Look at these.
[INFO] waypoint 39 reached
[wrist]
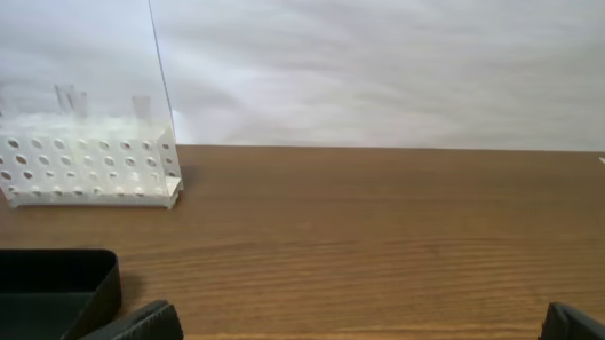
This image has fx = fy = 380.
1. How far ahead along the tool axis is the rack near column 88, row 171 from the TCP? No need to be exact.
Roughly 310 millimetres
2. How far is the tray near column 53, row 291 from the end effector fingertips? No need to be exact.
Roughly 346 millimetres
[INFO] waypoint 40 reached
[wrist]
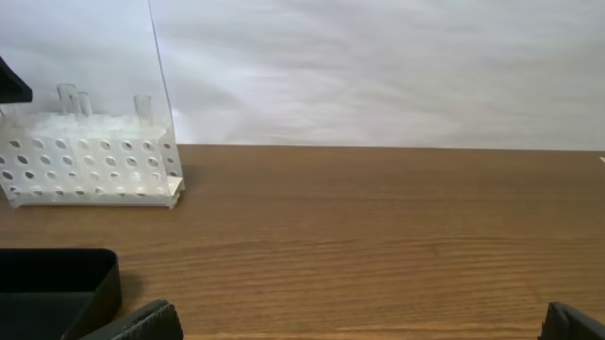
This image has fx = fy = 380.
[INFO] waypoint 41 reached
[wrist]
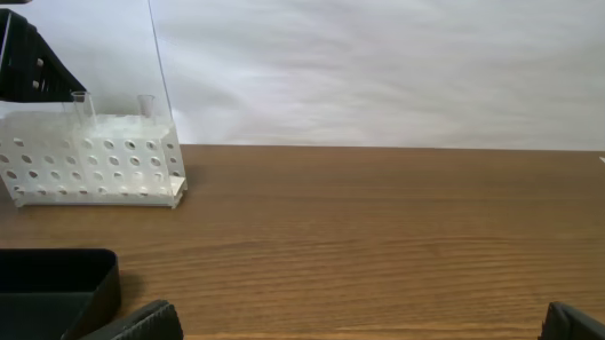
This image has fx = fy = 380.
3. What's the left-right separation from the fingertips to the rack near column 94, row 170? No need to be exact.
Left 305 millimetres
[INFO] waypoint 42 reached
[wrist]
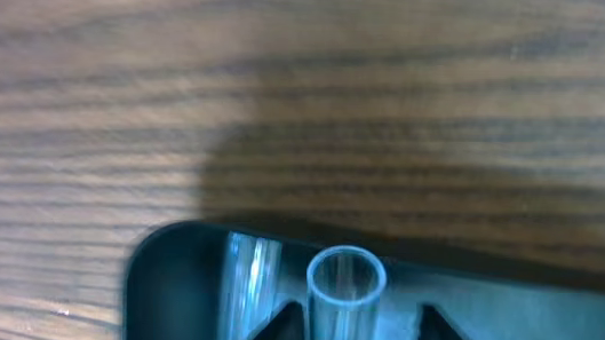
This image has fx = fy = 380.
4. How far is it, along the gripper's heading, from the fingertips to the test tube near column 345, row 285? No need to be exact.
Roughly 32 millimetres
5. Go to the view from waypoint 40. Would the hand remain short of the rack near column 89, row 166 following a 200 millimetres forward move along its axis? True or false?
True
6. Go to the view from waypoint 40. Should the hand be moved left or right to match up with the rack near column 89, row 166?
Left
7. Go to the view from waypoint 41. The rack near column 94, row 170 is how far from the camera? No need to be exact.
Roughly 419 millimetres
